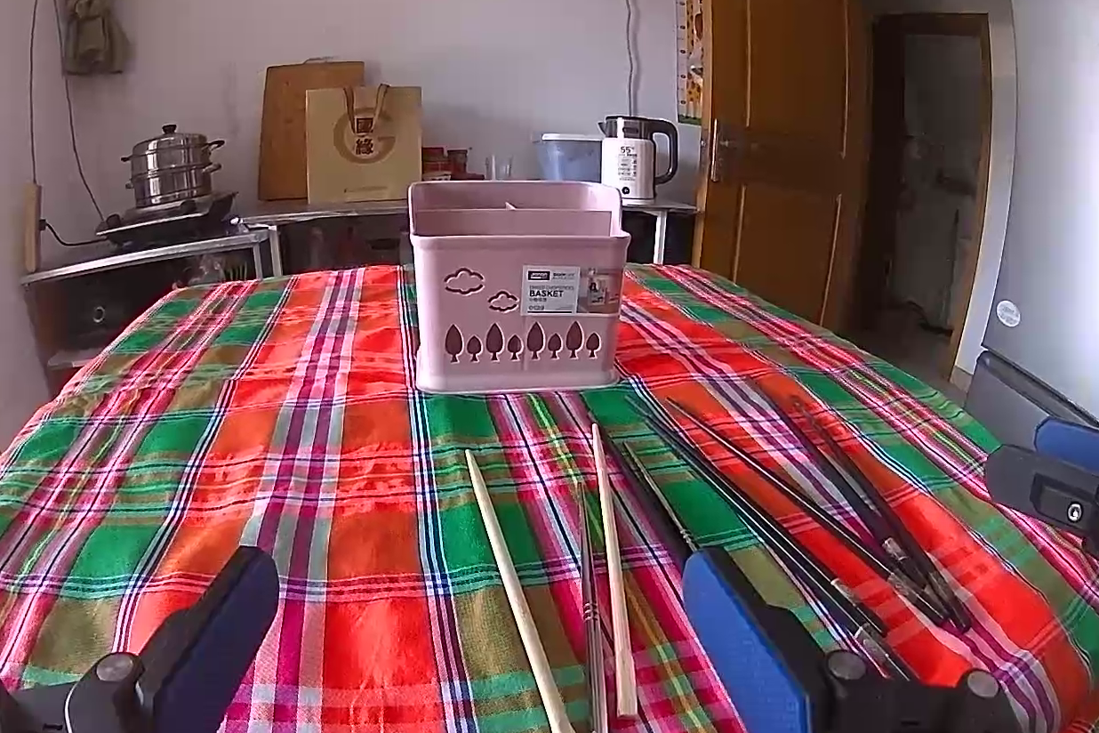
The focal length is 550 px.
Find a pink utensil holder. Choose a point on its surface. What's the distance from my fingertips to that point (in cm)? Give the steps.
Where the fingertips would meet: pixel (481, 542), depth ≈ 13.1 cm
Pink utensil holder: pixel (516, 264), depth ≈ 34.6 cm
Forward = object depth - fingertip depth = 34.6 - 13.1 = 21.5 cm
Right of the fingertips ≈ 2.2 cm
Down from the fingertips ≈ -12.2 cm
Distance = sqrt(forward^2 + right^2 + down^2) = sqrt(21.5^2 + 2.2^2 + (-12.2)^2) = 24.8 cm
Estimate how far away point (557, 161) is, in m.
1.481
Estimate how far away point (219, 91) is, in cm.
136.9
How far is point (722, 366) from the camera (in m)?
0.415
